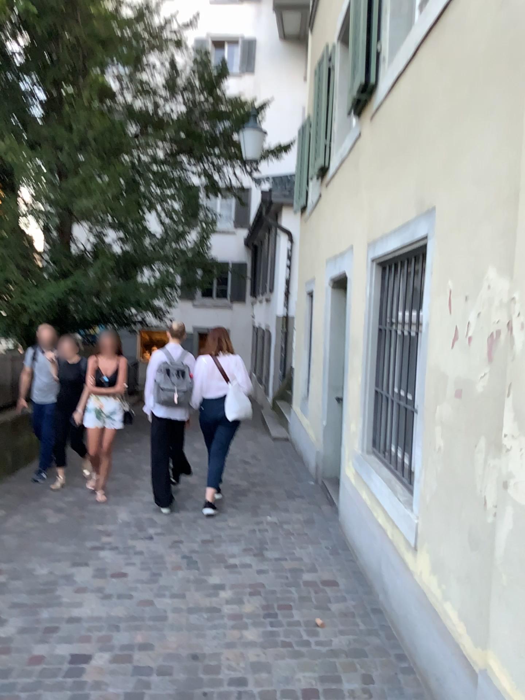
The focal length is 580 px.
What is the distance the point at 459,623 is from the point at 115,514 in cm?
332

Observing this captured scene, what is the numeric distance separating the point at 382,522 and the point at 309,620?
69 cm

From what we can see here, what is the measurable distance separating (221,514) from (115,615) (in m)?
1.80

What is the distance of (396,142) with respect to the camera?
11.1 feet

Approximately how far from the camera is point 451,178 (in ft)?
8.13

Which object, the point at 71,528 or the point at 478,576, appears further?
the point at 71,528

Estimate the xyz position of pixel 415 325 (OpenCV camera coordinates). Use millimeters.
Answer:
(854, -94, 3209)

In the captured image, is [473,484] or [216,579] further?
[216,579]

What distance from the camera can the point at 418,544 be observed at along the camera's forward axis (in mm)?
2723

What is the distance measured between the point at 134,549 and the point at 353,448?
68.0 inches

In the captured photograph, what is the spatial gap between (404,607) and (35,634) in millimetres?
1812

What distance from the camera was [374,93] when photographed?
3736mm

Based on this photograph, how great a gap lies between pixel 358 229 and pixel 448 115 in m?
1.93

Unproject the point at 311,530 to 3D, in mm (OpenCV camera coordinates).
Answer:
(381, 1426, 4391)

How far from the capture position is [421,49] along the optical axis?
9.69ft

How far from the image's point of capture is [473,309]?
2211 mm

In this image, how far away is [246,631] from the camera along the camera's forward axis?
2908 mm

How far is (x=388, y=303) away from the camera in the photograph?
3.77m

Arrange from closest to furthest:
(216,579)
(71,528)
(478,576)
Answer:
(478,576)
(216,579)
(71,528)

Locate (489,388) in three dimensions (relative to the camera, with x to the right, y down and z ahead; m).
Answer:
(0.79, 0.16, 2.02)

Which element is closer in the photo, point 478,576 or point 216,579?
point 478,576

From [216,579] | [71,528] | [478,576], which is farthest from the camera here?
[71,528]

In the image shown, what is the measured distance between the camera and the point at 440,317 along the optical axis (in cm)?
257
